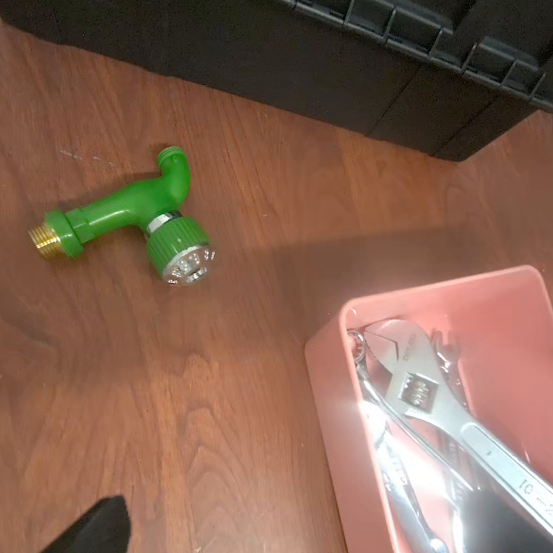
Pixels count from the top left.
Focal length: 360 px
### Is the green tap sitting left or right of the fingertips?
Left

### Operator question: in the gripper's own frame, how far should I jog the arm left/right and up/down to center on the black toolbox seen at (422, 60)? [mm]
Right 78 mm; up 111 mm

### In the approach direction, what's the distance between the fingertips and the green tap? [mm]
~163 mm

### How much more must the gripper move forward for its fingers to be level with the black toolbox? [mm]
~206 mm

